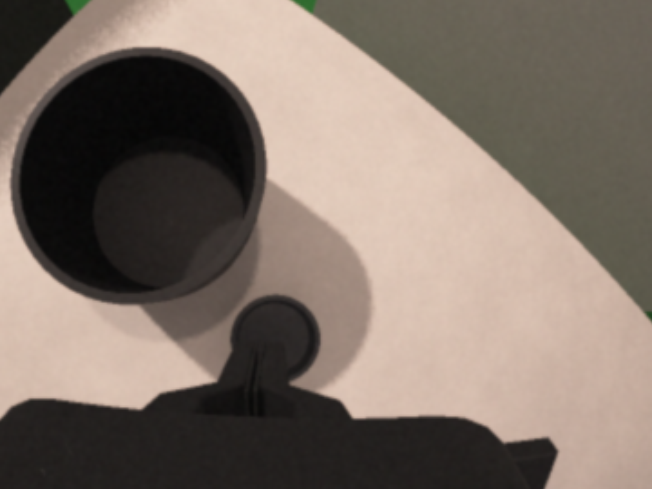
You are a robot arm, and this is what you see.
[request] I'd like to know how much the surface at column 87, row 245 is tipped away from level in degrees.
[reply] 86°.
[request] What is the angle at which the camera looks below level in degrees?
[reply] 78°.
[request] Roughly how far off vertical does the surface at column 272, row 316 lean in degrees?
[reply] 90°.
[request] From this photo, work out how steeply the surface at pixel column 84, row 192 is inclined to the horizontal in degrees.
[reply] 86°.
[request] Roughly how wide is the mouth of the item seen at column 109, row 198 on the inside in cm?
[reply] 10.5 cm.
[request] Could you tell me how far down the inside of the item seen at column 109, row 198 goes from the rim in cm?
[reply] 10.2 cm.
